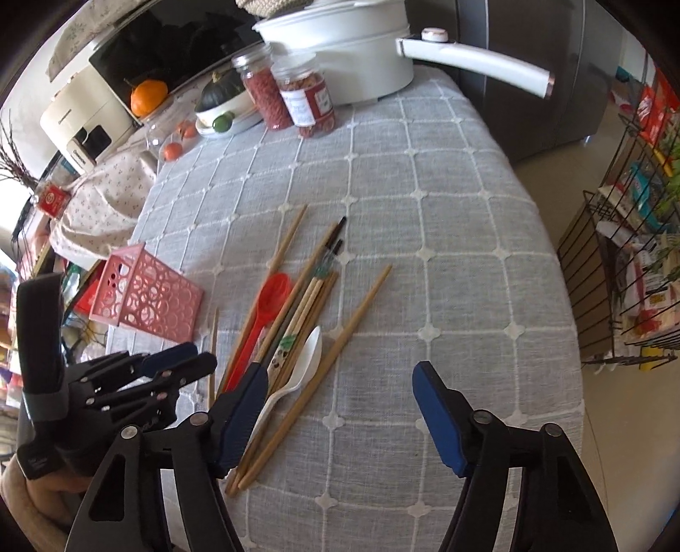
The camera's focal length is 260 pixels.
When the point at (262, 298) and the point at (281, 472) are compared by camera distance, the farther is the point at (262, 298).
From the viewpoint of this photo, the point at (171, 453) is 5.9 centimetres away.
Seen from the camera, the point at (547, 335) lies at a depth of 16.3 centimetres.
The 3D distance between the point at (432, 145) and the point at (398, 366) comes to 25.0 centimetres.
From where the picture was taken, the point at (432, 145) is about 25.7 centimetres away.
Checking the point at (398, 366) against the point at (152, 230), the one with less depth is the point at (398, 366).
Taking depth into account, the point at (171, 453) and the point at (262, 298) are 18.0 centimetres apart.
